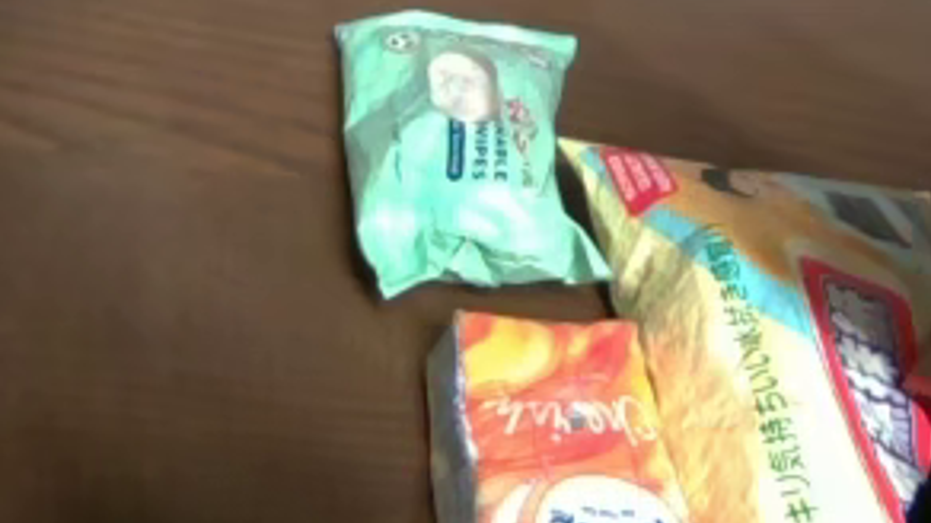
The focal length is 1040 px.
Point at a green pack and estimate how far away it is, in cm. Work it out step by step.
Pixel: (454, 84)
Edge pixels: (348, 167), (553, 139)
Apparent span = sqrt((553 - 348)^2 + (167 - 139)^2) = 207 px
Physical span ≈ 6.2 cm
Depth = focal length * physical span / apparent span = 1040 * 6.2 / 207 = 31.1 cm
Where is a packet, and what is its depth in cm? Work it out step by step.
Pixel: (553, 479)
Edge pixels: (435, 476), (671, 467)
Apparent span = sqrt((671 - 435)^2 + (476 - 467)^2) = 236 px
Physical span ≈ 5.5 cm
Depth = focal length * physical span / apparent span = 1040 * 5.5 / 236 = 24.2 cm
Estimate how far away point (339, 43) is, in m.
0.357
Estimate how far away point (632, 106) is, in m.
0.386
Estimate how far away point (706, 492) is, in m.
0.236
